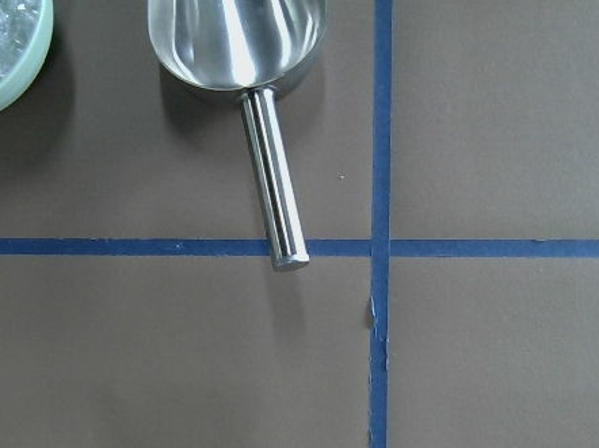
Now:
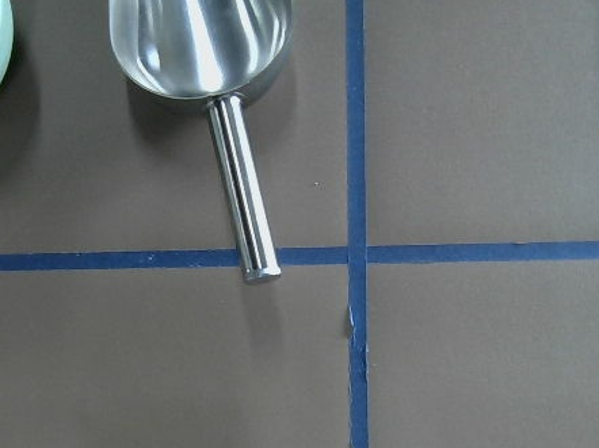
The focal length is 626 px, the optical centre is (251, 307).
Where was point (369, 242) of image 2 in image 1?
[392, 236]
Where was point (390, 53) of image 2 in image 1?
[417, 53]
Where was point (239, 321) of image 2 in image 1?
[263, 309]
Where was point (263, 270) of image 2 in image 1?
[292, 256]
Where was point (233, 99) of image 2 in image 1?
[267, 91]
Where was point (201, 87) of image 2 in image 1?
[234, 80]
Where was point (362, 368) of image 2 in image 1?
[382, 358]
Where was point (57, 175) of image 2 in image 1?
[90, 163]
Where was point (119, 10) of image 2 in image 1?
[158, 4]
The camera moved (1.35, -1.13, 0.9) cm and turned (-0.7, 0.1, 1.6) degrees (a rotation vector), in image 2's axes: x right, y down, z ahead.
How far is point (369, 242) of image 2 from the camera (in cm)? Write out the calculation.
Match in image 1: (392, 236)
Lens distortion: small
Without the rotation = (392, 236) rotated by (0.7, -0.1, -1.6) degrees = (389, 224)
Shift in x = 389 - 369 = 20 px
Pixels from centre = 389 - 251 = 138 px
Depth = (focal length * move right - pixels from centre * move ahead) / shift = (626 * 1.35 - 138 * 0.9) / 20 = (845.1 - 124.2) / 20 = 720.9 / 20 = 36.0 cm
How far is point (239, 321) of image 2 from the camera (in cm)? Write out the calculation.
Match in image 1: (263, 309)
Lens distortion: small
Without the rotation = (263, 309) rotated by (0.7, -0.1, -1.6) degrees = (262, 301)
Shift in x = 262 - 239 = 23 px
Pixels from centre = 262 - 251 = 11 px
Depth = (focal length * move right - pixels from centre * move ahead) / shift = (626 * 1.35 - 11 * 0.9) / 23 = (845.1 - 9.9) / 23 = 835.2 / 23 = 36.3 cm
